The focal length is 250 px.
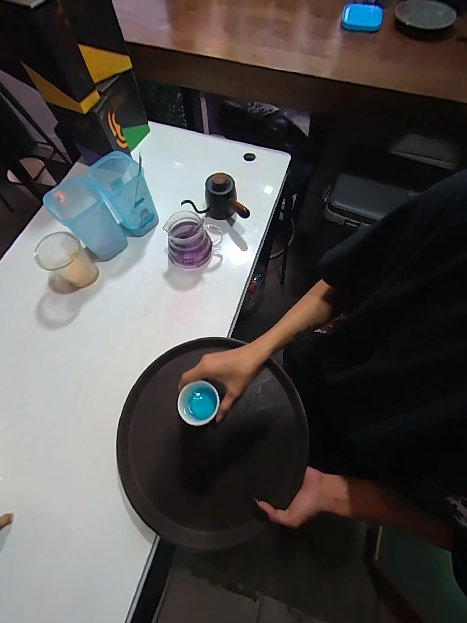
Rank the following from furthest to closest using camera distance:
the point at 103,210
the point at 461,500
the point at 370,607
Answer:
the point at 370,607
the point at 103,210
the point at 461,500

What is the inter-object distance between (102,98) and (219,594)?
1692 mm

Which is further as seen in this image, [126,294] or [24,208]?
[24,208]

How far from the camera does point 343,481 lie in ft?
1.33

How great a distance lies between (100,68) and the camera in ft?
1.87

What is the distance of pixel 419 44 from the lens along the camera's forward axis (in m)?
0.57

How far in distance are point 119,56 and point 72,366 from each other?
2.248ft

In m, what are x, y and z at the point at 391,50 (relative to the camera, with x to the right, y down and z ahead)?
(0.354, -0.583, 0.558)

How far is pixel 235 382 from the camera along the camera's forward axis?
38.6 centimetres

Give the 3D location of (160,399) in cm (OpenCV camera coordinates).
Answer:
(-14.4, 17.5, 49.4)

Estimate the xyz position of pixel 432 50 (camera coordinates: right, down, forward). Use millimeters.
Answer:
(449, -590, 563)

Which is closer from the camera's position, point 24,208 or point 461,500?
point 461,500

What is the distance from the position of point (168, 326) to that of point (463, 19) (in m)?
0.99

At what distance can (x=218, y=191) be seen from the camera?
572 millimetres

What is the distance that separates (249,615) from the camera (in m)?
0.97

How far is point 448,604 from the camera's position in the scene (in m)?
0.59

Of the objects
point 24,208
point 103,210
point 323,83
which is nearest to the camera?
point 103,210

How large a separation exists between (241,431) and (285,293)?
3.750ft

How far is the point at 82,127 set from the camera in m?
0.59

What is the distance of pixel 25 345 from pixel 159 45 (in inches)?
30.96

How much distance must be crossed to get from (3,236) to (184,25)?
1.70 metres

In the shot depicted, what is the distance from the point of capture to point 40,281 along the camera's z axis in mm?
567

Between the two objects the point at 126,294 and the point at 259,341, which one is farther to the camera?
the point at 126,294
